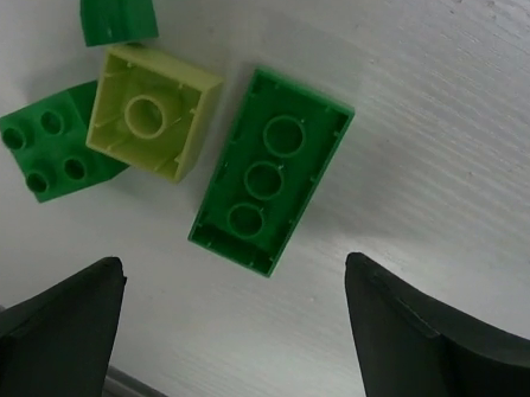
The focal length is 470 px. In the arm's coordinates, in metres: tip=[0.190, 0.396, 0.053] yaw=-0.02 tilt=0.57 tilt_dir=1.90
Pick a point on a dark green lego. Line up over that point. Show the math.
Dark green lego: at (288, 128)
Spot straight below the gripper: (242, 248)
Gap right in the picture: about 0.015 m
Gap up in the picture: about 0.041 m
Picture right, in the arm's axes = (cos(yaw), sin(yaw)) = (cos(-0.02), sin(-0.02)) = (1.000, -0.020)
Picture up, in the arm's axes = (-sin(yaw), cos(yaw)) = (0.020, 1.000)
Move = gap right * picture right + gap up * picture up = 0.015 * (1.000, -0.020) + 0.041 * (0.020, 1.000) = (0.016, 0.041) m
Target = tip + move = (0.190, 0.396) + (0.016, 0.041) = (0.206, 0.437) m
Length of the move = sqrt(0.016^2 + 0.041^2) = 0.044 m
Lined up to begin with (within 0.02 m)? 0.044 >= 0.02, so no
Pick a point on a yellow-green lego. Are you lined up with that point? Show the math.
Yellow-green lego: at (154, 108)
Spot straight below the gripper: (242, 248)
Gap right in the picture: about -0.025 m
Gap up in the picture: about 0.048 m
Picture right, in the arm's axes = (cos(yaw), sin(yaw)) = (cos(-0.02), sin(-0.02)) = (1.000, -0.020)
Picture up, in the arm's axes = (-sin(yaw), cos(yaw)) = (0.020, 1.000)
Move = gap right * picture right + gap up * picture up = -0.025 * (1.000, -0.020) + 0.048 * (0.020, 1.000) = (-0.024, 0.049) m
Target = tip + move = (0.190, 0.396) + (-0.024, 0.049) = (0.166, 0.445) m
Length of the move = sqrt((-0.024)^2 + 0.049^2) = 0.055 m
Lined up (within 0.02 m)? 0.055 >= 0.02, so no
